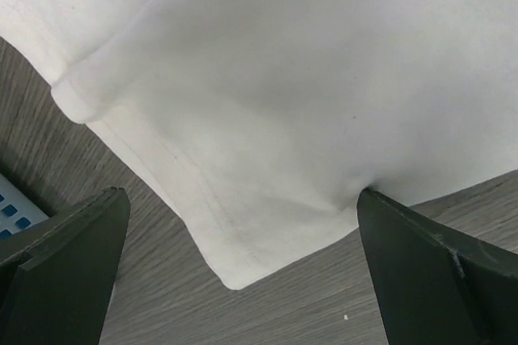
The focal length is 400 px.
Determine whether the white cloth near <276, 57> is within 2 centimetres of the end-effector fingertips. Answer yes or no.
No
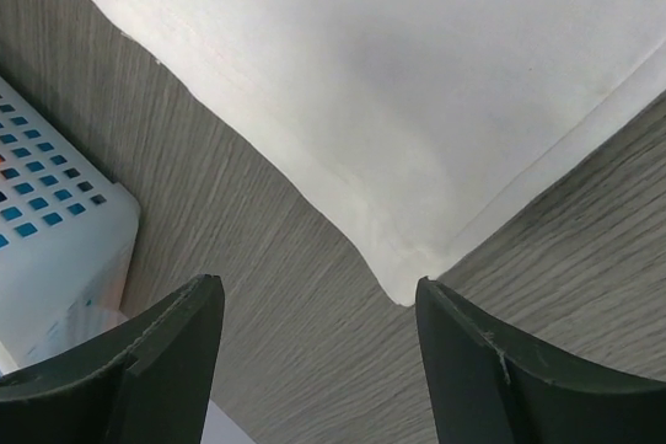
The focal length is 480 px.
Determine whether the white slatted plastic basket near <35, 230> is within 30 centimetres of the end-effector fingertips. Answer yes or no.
Yes
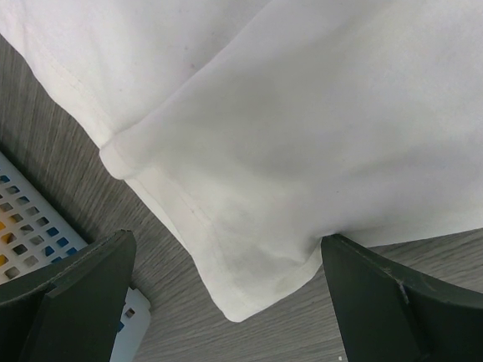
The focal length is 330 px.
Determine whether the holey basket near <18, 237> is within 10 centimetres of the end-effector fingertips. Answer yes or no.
No
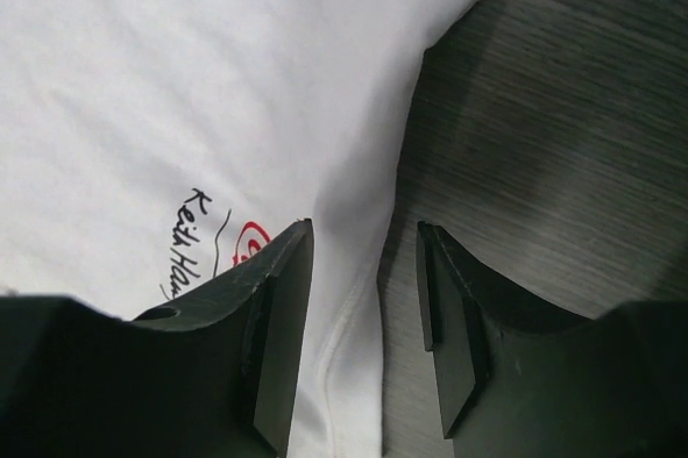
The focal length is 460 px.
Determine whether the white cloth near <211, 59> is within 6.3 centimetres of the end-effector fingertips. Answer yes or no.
No
